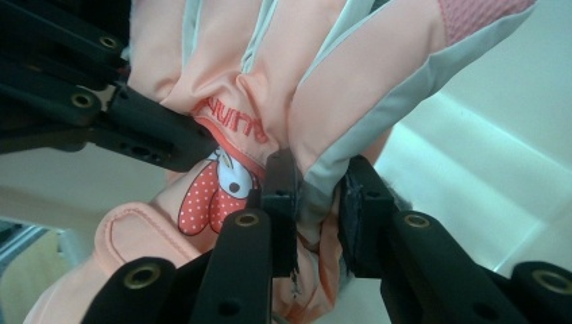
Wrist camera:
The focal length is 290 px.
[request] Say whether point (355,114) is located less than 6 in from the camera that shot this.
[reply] yes
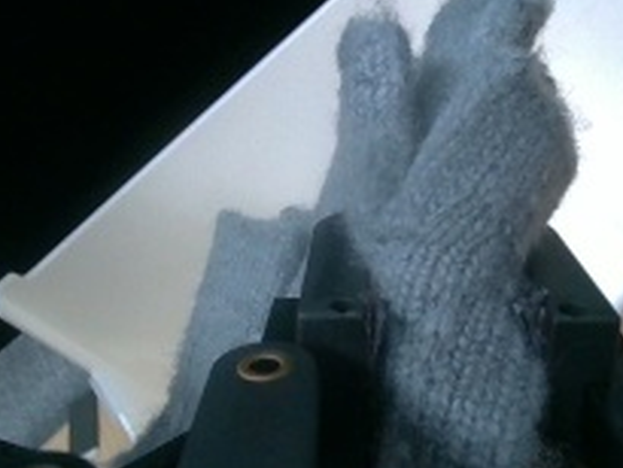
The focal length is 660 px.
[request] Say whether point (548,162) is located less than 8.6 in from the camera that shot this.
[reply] yes
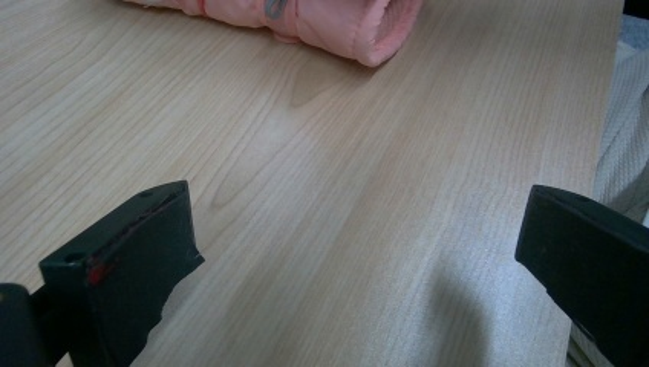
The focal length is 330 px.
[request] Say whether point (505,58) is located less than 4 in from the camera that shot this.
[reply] no
